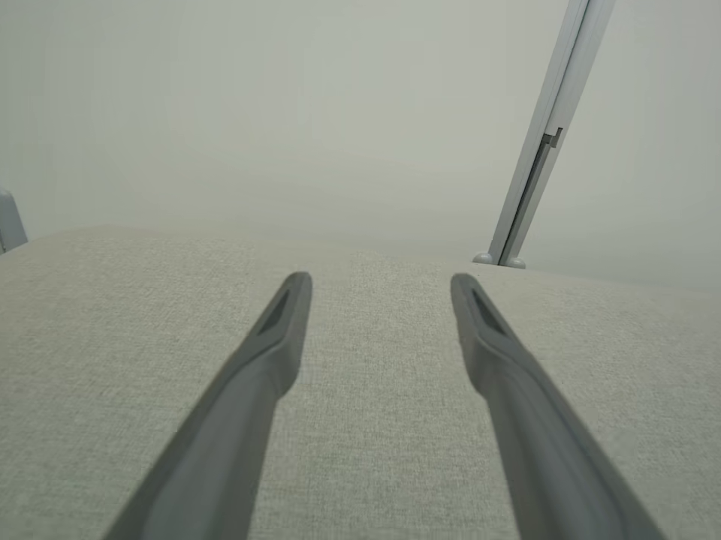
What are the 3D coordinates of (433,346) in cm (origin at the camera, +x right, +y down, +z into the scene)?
(5.8, 6.0, 28.6)

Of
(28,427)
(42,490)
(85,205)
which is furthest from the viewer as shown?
(85,205)

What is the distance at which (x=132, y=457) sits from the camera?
19.8 centimetres

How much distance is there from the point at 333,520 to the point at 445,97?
60.3 centimetres

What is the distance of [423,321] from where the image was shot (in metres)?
0.313

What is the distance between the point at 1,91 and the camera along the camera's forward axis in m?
0.652

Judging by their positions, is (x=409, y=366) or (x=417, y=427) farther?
(x=409, y=366)

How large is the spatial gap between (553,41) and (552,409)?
2.192 ft

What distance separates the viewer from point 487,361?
0.252 ft

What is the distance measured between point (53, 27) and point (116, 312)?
603mm

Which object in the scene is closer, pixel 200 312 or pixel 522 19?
pixel 200 312

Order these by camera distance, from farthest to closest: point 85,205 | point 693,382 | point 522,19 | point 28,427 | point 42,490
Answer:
point 85,205 → point 522,19 → point 693,382 → point 28,427 → point 42,490

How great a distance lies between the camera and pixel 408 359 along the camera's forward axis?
0.887 feet

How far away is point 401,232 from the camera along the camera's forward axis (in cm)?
72.6

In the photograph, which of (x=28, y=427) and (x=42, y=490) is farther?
(x=28, y=427)

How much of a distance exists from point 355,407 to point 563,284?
0.305 meters

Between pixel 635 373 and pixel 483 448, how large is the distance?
0.536 ft

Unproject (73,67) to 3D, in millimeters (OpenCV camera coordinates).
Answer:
(-477, -339, 622)

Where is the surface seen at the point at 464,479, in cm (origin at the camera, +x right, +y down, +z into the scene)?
(5.7, 11.5, 19.8)

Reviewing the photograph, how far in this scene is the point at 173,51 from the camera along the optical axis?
59.7 cm

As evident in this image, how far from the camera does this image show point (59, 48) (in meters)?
0.608

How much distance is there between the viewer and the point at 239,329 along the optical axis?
0.935 feet
